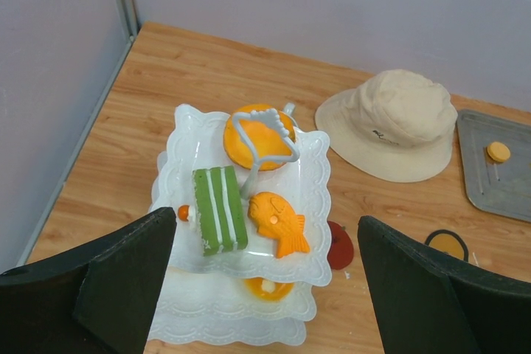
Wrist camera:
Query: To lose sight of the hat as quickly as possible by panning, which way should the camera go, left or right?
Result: left
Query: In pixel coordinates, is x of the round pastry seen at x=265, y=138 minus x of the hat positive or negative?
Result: negative
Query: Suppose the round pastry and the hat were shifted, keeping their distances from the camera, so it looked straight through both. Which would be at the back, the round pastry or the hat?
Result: the hat
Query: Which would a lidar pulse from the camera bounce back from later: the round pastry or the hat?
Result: the hat
